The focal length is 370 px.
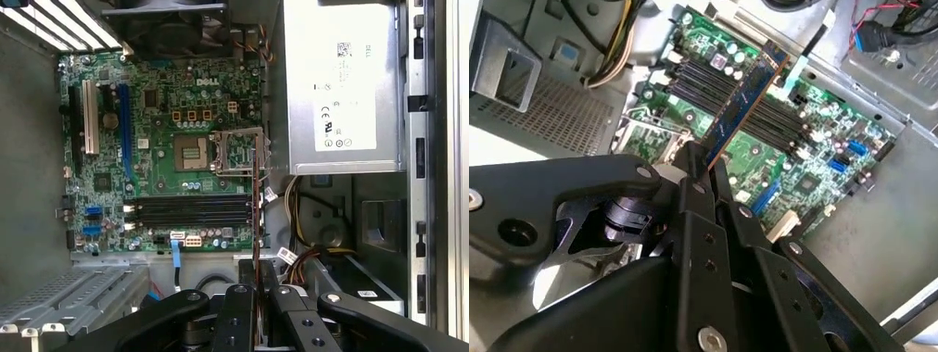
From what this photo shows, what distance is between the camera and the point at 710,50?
1.024 ft

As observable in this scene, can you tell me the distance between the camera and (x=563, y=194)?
83 mm

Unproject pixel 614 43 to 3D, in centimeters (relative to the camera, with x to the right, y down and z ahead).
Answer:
(-7.5, -11.2, 30.4)

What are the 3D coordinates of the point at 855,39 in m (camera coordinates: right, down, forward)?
(0.122, -0.110, 0.300)

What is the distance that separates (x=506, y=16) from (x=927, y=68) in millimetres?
316

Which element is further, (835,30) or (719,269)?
(835,30)

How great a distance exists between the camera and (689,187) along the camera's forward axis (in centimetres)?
12.1

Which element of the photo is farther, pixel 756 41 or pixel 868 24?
pixel 756 41

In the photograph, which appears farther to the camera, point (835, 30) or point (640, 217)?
point (835, 30)

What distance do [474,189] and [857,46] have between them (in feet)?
1.017

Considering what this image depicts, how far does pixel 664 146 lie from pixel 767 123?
0.332 ft

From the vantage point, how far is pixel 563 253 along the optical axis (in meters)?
0.092

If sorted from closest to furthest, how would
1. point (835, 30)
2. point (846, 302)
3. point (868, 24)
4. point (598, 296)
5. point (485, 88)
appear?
point (598, 296), point (846, 302), point (485, 88), point (868, 24), point (835, 30)

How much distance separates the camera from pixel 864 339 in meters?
0.092

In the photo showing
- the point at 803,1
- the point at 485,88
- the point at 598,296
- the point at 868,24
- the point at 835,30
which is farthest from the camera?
the point at 835,30

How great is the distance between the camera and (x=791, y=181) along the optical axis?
1.279 ft

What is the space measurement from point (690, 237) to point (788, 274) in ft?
0.089

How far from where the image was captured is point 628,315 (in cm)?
6.8

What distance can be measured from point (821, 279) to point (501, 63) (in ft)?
0.552

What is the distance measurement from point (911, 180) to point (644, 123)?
0.248 meters

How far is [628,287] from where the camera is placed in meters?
0.074

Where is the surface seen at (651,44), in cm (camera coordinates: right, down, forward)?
(-4.5, -11.3, 31.5)

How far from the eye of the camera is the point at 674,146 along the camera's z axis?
13.77 inches
